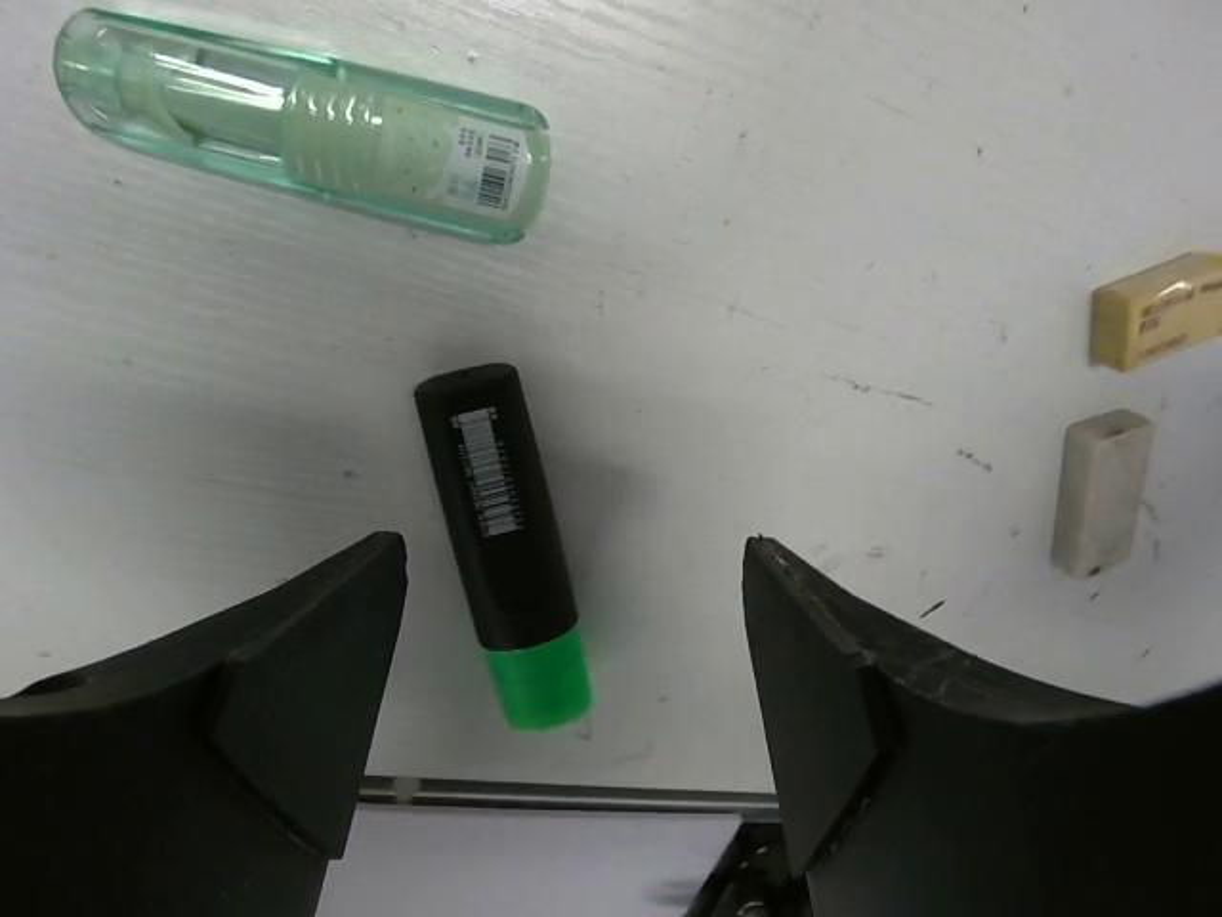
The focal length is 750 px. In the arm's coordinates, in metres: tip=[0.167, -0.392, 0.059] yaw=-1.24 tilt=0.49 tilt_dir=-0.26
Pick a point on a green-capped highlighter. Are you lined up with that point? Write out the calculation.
Green-capped highlighter: at (501, 545)
Where the gripper would land: (534, 473)
Offset right in the picture ≈ -0.009 m
Offset up in the picture ≈ -0.018 m
Picture right, in the arm's axes = (cos(yaw), sin(yaw)) = (cos(-1.24), sin(-1.24)) = (0.325, -0.946)
Picture up, in the arm's axes = (-sin(yaw), cos(yaw)) = (0.946, 0.325)
Move = offset right × picture right + offset up × picture up = -0.009 × (0.325, -0.946) + (-0.018) × (0.946, 0.325) = (-0.020, 0.003) m
New position = tip + move = (0.167, -0.392) + (-0.020, 0.003) = (0.147, -0.389) m
Distance to move = √((-0.020)² + 0.003²) = 0.02022 m
Lined up (within 0.02 m)? 0.02022 ≥ 0.02, so no
